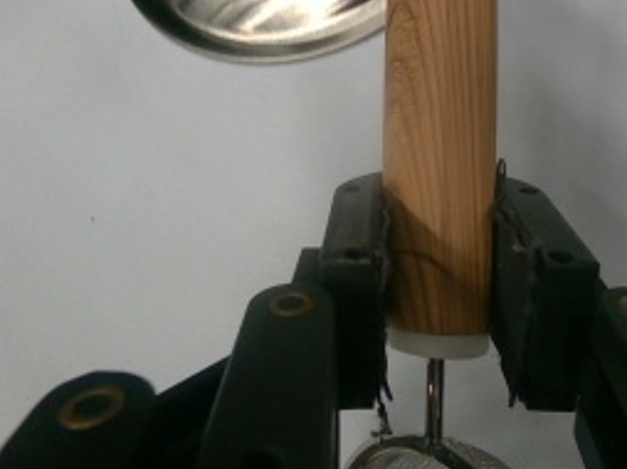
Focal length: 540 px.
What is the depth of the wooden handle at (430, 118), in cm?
10.0
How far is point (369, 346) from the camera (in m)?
0.08
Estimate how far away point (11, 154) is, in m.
0.20
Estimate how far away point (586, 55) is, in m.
0.16
